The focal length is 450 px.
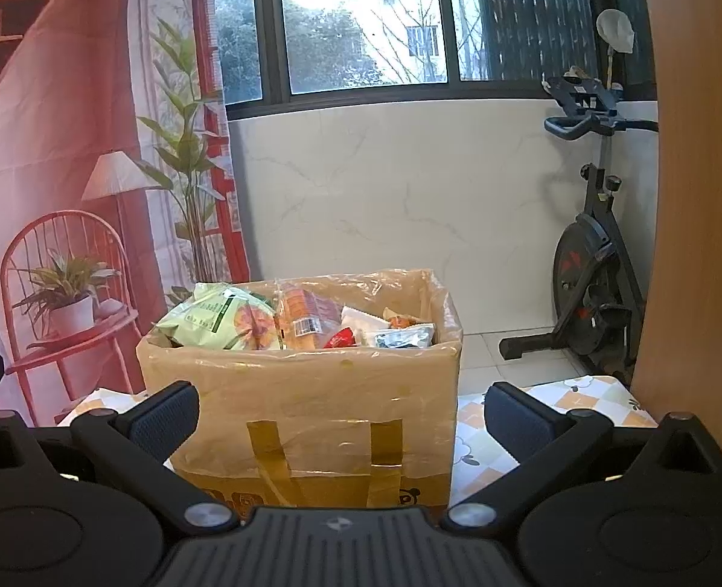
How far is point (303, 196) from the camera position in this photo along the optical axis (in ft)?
5.617

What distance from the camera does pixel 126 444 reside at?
0.238 ft

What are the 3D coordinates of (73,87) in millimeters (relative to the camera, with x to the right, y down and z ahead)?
(-747, -536, 915)

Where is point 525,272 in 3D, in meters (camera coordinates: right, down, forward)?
(0.678, -0.084, 1.772)

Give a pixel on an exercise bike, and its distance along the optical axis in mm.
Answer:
[597, 266], 1248 mm

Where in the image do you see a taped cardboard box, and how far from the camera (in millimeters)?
(307,406), 379 millimeters

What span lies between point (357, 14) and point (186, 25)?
733 mm

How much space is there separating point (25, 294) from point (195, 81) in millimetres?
863

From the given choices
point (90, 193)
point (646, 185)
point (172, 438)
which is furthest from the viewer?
point (646, 185)

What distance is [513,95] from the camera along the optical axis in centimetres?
156.6

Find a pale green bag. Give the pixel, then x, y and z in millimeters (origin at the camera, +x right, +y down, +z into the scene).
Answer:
(217, 323), at (-139, 30, 421)

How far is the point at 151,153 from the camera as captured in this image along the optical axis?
1186 millimetres

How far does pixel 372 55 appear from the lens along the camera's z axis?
1654mm

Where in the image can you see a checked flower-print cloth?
[585,400]

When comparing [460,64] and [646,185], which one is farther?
[460,64]

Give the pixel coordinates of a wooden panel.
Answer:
[718, 145]

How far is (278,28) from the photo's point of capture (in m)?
1.617

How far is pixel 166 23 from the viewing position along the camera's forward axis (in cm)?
113.8

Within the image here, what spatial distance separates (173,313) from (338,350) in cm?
19.4

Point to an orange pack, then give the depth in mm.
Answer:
(304, 317), 442 mm

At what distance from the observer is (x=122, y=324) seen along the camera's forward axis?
1.157 m

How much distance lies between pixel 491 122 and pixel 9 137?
1.580 meters

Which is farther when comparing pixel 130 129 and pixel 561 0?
pixel 561 0
